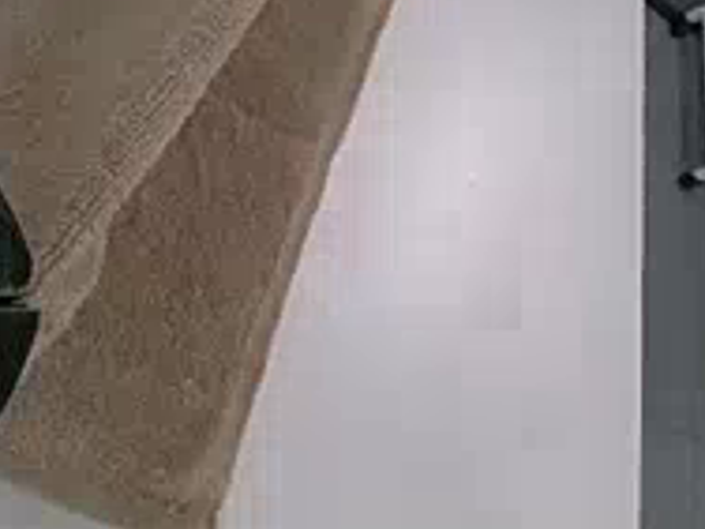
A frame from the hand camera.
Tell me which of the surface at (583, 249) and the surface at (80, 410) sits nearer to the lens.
the surface at (80, 410)

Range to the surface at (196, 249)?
roughly 0.342 meters

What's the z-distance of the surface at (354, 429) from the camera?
roughly 0.351 meters

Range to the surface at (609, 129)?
roughly 0.528 meters

